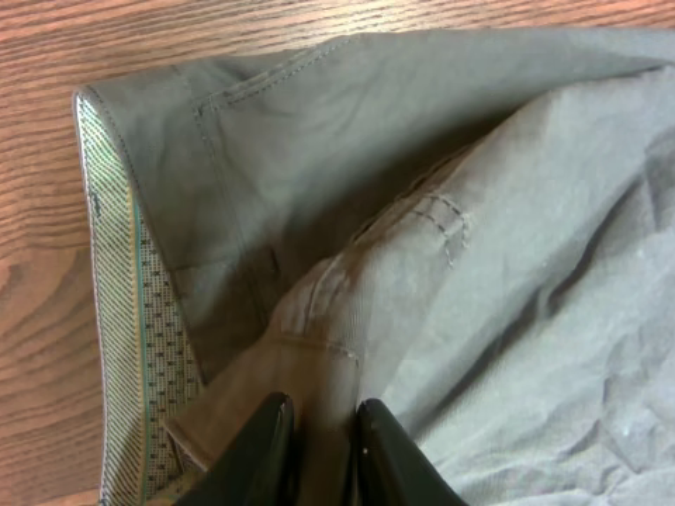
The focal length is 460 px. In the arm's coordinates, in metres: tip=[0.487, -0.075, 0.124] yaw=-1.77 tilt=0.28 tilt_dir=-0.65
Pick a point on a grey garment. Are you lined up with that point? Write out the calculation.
Grey garment: at (518, 273)
Spot straight below the gripper: (294, 277)
Error right in the image ≈ 0.105 m
Error up in the image ≈ 0.001 m
Image right, in the arm's axes = (cos(yaw), sin(yaw)) = (cos(-1.77), sin(-1.77)) = (-0.198, -0.980)
Image up, in the arm's axes = (-sin(yaw), cos(yaw)) = (0.980, -0.198)
Move = error right × image right + error up × image up = 0.105 × (-0.198, -0.980) + 0.001 × (0.980, -0.198) = (-0.020, -0.103) m
Goal = tip + move = (0.487, -0.075) + (-0.020, -0.103) = (0.467, -0.178) m
Length of the move = √((-0.020)² + (-0.103)²) = 0.105 m
Lined up (within 0.02 m)? 0.105 ≥ 0.02, so no
